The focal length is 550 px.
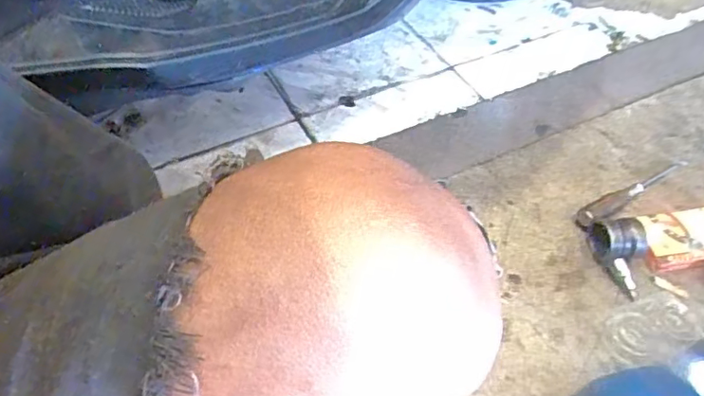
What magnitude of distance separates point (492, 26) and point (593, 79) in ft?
0.661

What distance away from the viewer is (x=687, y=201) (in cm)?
78.4

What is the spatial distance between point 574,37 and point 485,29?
16.4 centimetres

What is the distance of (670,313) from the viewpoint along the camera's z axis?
2.228ft

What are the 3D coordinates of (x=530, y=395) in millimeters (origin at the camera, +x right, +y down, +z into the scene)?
(197, 218, 627)

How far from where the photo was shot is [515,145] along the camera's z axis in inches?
33.07

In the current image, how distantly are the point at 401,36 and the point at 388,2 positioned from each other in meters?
0.431

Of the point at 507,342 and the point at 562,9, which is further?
the point at 562,9

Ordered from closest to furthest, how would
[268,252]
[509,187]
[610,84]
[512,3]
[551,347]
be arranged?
[268,252]
[551,347]
[509,187]
[610,84]
[512,3]

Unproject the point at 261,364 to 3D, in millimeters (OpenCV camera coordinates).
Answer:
(-24, 45, 148)

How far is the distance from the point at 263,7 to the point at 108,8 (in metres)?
0.154

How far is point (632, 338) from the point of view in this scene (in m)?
0.662

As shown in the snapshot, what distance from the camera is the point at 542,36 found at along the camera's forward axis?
3.367 feet

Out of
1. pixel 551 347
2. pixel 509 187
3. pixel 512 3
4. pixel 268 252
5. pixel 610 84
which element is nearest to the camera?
pixel 268 252

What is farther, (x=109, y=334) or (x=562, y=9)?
(x=562, y=9)

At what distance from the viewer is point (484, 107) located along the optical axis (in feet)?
2.950

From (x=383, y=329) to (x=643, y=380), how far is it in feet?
1.362

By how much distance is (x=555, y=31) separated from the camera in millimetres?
1035

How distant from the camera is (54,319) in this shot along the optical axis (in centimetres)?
18.3

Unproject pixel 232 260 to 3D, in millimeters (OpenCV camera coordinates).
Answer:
(-34, 18, 159)

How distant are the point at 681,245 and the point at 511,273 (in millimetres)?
223

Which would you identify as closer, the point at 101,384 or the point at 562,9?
the point at 101,384

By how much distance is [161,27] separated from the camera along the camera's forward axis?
0.532m
